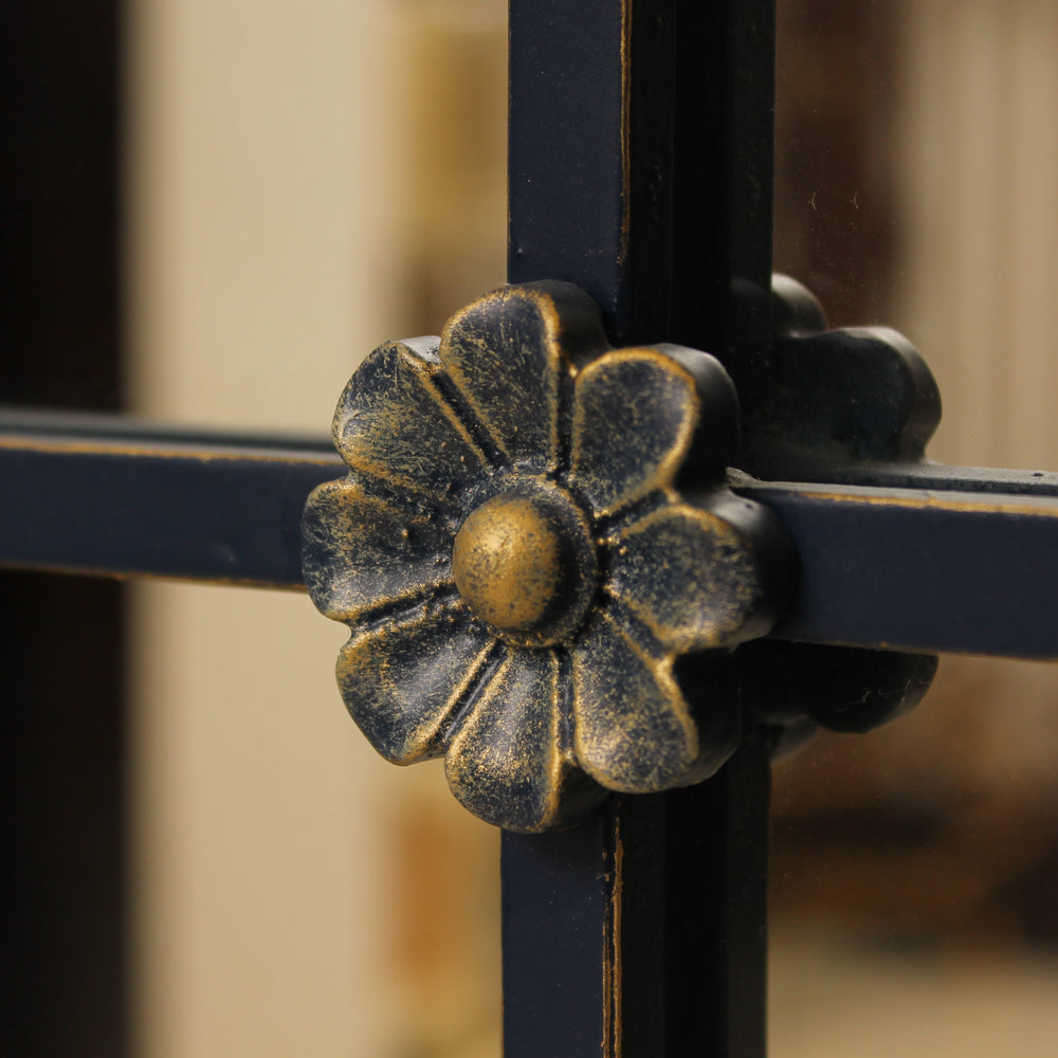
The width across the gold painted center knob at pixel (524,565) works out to 0.02 m.
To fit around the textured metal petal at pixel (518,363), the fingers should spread 0.02 m.
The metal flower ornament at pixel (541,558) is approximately 0.06 m in width.
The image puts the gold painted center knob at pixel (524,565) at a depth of 0.27 m.
